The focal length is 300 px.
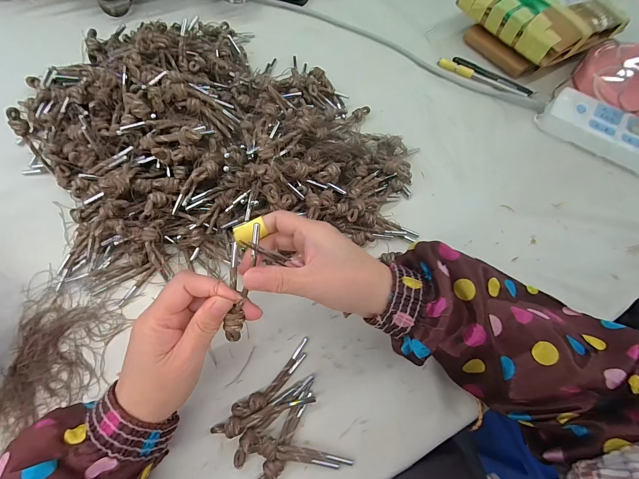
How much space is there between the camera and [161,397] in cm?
19.8

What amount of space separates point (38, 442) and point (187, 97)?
1.070 feet

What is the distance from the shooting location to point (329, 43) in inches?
20.18

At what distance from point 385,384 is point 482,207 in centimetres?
25.3

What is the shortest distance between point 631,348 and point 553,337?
5.6 cm

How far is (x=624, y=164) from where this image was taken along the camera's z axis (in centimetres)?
41.7

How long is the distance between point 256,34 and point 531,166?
489 millimetres

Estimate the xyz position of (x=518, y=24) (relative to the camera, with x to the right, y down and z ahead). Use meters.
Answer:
(0.301, -0.325, 0.452)

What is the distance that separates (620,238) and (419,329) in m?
0.325

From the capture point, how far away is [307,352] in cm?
30.3

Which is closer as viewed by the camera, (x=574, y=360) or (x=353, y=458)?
(x=574, y=360)

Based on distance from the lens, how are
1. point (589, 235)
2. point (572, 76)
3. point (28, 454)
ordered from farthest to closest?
point (572, 76), point (589, 235), point (28, 454)

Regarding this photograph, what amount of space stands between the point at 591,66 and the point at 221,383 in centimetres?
70.6

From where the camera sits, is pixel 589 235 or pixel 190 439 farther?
pixel 589 235

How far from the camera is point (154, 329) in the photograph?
20.0 centimetres

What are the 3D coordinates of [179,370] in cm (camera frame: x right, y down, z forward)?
(-9.4, 8.8, 20.1)

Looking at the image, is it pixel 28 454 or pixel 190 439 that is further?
pixel 190 439

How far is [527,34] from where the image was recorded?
1.471 ft

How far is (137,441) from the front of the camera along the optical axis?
0.199 meters

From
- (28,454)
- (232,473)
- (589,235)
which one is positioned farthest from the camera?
(589,235)

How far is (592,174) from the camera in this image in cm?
41.2

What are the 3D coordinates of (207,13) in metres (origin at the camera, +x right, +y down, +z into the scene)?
(-0.197, -0.397, 0.525)

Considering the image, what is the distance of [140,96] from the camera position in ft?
1.075
